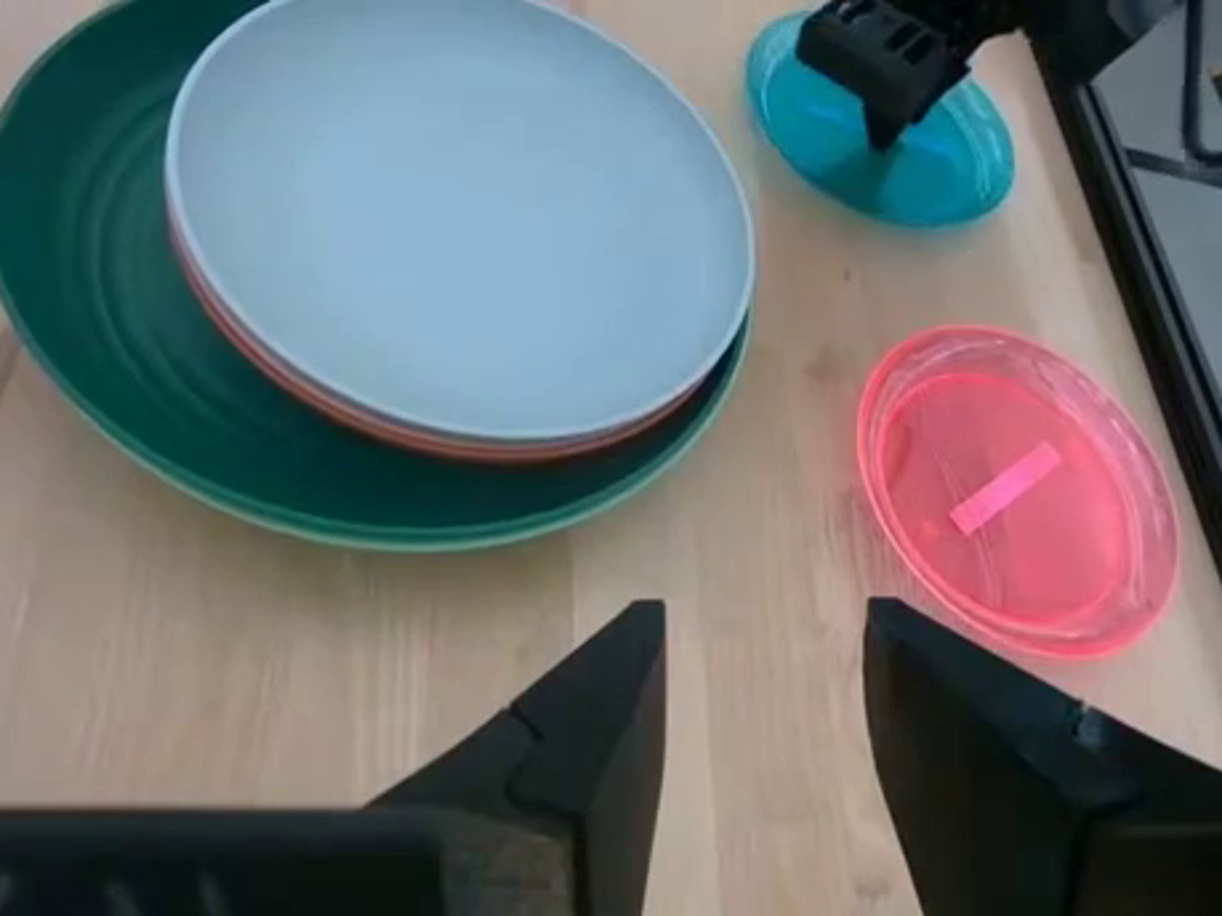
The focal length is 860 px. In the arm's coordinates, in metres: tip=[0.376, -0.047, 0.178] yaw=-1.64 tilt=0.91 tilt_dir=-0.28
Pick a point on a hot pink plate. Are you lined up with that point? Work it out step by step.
Hot pink plate: pixel (1013, 477)
Where the gripper would land, going straight down: (553, 832)
Offset right in the image ≈ 0.188 m
Offset up in the image ≈ 0.151 m
Image right, in the arm's axes = (cos(yaw), sin(yaw)) = (cos(-1.64), sin(-1.64)) = (-0.069, -0.998)
Image up, in the arm's axes = (-sin(yaw), cos(yaw)) = (0.998, -0.069)
Move = offset right * image right + offset up * image up = 0.188 * (-0.069, -0.998) + 0.151 * (0.998, -0.069) = (0.138, -0.198) m
New position = tip + move = (0.376, -0.047) + (0.138, -0.198) = (0.514, -0.245) m
Distance to move = sqrt(0.138^2 + (-0.198)^2) = 0.241 m
Lined up (within 0.02 m)? 0.241 >= 0.02, so no
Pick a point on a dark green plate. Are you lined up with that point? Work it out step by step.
Dark green plate: pixel (126, 344)
Where the gripper would land, going straight down: (553, 832)
Offset right in the image ≈ -0.145 m
Offset up in the image ≈ 0.125 m
Image right, in the arm's axes = (cos(yaw), sin(yaw)) = (cos(-1.64), sin(-1.64)) = (-0.069, -0.998)
Image up, in the arm's axes = (-sin(yaw), cos(yaw)) = (0.998, -0.069)
Move = offset right * image right + offset up * image up = -0.145 * (-0.069, -0.998) + 0.125 * (0.998, -0.069) = (0.135, 0.136) m
New position = tip + move = (0.376, -0.047) + (0.135, 0.136) = (0.511, 0.089) m
Distance to move = sqrt(0.135^2 + 0.136^2) = 0.192 m
Lined up (within 0.02 m)? 0.192 >= 0.02, so no
